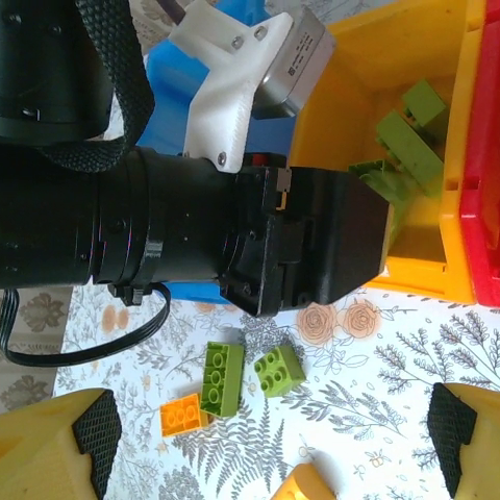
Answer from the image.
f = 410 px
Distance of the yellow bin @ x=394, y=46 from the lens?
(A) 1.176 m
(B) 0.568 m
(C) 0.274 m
C
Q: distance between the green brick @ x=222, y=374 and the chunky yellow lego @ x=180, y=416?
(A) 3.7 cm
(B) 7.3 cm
B
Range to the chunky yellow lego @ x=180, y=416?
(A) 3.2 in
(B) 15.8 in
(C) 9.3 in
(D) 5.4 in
B
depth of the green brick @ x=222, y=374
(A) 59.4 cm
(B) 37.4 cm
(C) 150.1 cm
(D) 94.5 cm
B
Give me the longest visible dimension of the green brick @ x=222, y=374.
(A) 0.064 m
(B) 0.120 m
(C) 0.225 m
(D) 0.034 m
A
